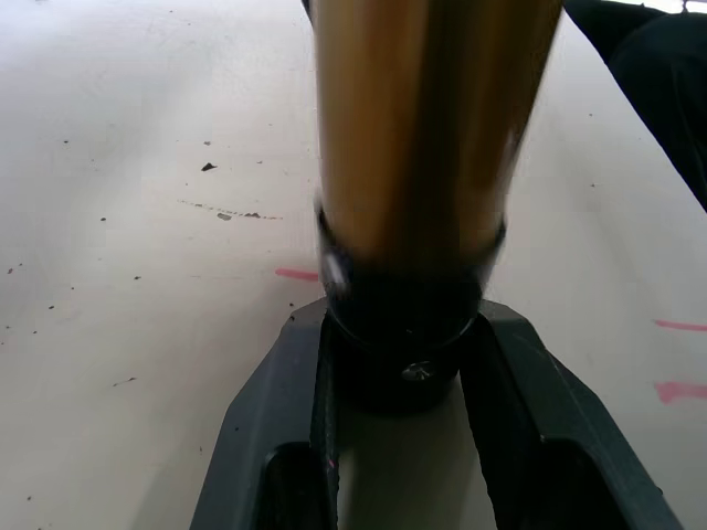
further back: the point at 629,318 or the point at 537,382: The point at 629,318.
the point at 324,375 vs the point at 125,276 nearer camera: The point at 324,375.
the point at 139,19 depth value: 22 cm.
